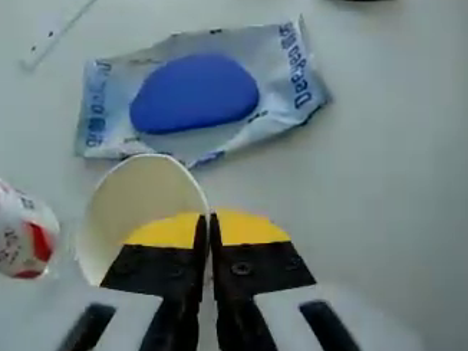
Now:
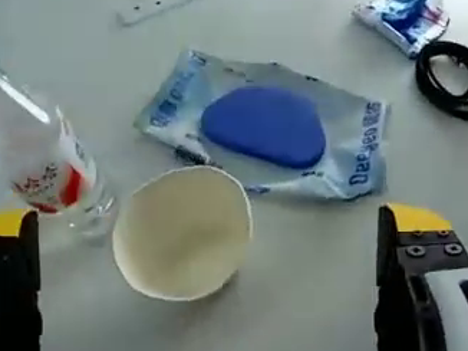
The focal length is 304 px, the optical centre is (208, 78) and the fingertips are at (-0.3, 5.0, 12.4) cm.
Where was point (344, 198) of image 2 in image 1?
[298, 123]
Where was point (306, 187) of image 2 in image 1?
[256, 132]
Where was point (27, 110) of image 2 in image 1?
out of view
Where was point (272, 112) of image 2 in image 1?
[193, 80]
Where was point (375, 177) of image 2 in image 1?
[318, 90]
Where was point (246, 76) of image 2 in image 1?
[153, 60]
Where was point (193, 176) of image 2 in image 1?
[125, 175]
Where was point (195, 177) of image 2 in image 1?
[129, 175]
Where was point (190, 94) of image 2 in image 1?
[110, 101]
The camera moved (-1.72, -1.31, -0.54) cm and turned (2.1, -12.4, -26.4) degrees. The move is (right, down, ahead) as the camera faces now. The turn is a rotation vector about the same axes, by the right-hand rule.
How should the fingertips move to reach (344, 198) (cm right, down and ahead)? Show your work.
Same point in image 1: (298, 123)
Lens distortion: too large to triangulate
Depth ≈ 19.4 cm
Right of the camera ≈ 10.0 cm
Down from the camera ≈ 8.7 cm
From the fingertips = (right, down, depth) − fingertips = (10.0, 8.7, 19.4) − (-0.3, 5.0, 12.4) = (10.3, 3.7, 7.0) cm
Between the fingers? no
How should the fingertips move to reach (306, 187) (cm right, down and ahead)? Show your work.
Same point in image 1: (256, 132)
Lens distortion: too large to triangulate
Depth ≈ 21.0 cm
Right of the camera ≈ 7.4 cm
Down from the camera ≈ 8.2 cm
From the fingertips = (right, down, depth) − fingertips = (7.4, 8.2, 21.0) − (-0.3, 5.0, 12.4) = (7.7, 3.2, 8.6) cm
Between the fingers? no
